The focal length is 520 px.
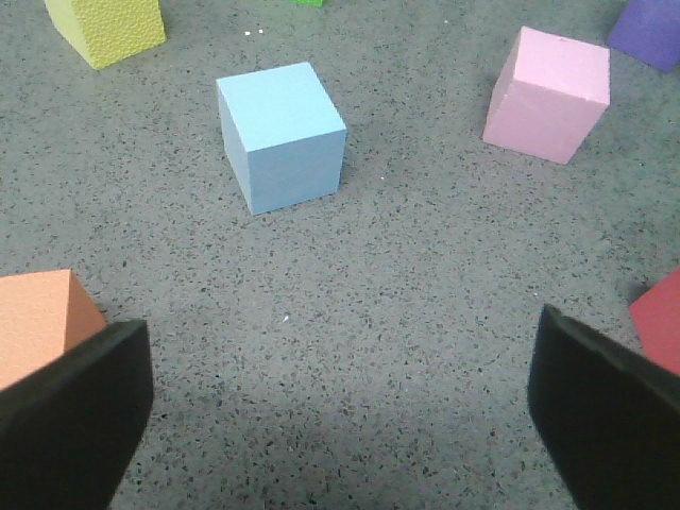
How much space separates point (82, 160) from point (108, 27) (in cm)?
10.3

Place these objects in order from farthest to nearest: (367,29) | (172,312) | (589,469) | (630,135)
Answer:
(367,29), (630,135), (172,312), (589,469)

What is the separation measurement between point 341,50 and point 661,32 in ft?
0.869

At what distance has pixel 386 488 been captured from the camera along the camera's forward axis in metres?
0.251

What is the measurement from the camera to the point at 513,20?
0.475 metres

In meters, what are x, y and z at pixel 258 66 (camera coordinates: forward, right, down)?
(0.408, -0.064, -0.129)

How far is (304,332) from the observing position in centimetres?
29.1

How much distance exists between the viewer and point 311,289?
306mm

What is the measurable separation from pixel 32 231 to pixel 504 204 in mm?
297

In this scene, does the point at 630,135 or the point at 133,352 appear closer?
the point at 133,352

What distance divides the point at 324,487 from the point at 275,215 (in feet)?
0.524

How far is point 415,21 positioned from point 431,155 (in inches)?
6.12

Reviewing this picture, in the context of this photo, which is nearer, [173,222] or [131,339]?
[131,339]

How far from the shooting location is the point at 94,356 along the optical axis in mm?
80

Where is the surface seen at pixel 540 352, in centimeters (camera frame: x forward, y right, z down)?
(9.5, 3.6, 2.2)

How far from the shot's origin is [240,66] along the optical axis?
406mm

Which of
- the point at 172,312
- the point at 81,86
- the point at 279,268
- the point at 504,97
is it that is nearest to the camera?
the point at 172,312

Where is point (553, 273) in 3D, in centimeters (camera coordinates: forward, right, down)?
(32.8, 13.3, 2.7)

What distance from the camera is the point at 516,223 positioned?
0.347m

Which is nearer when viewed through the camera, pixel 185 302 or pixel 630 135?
pixel 185 302

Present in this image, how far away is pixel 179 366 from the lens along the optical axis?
0.898 feet

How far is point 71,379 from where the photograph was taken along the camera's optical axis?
7.3 cm
